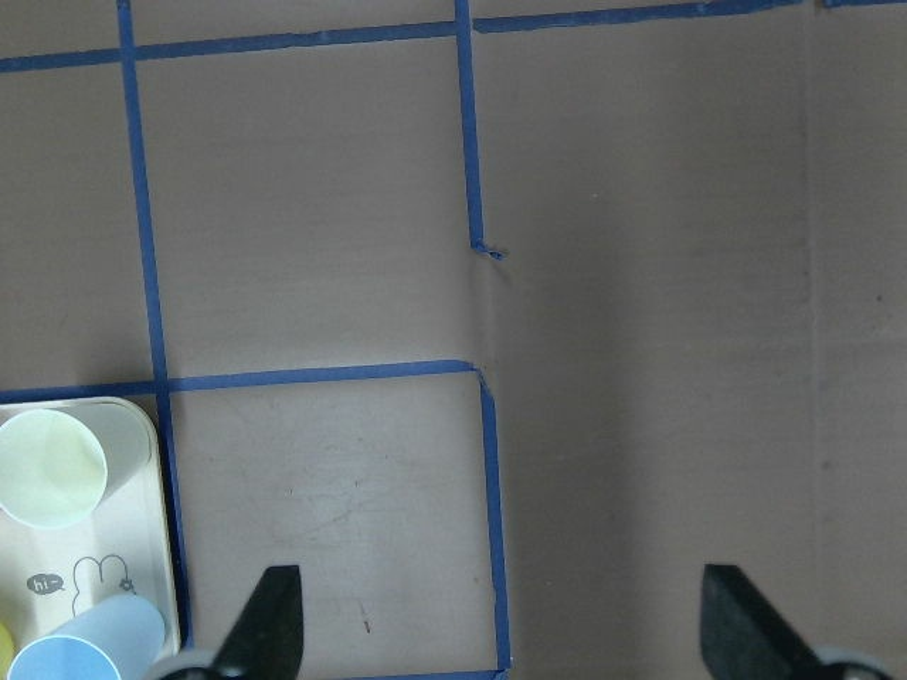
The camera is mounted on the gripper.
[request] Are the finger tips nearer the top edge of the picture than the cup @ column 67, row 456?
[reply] No.
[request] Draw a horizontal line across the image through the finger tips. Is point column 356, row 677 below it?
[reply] Yes.
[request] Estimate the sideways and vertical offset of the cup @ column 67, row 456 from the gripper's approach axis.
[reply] 30.5 cm to the left, 6.4 cm down.
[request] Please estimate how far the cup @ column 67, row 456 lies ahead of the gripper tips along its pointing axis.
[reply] About 32.0 cm.
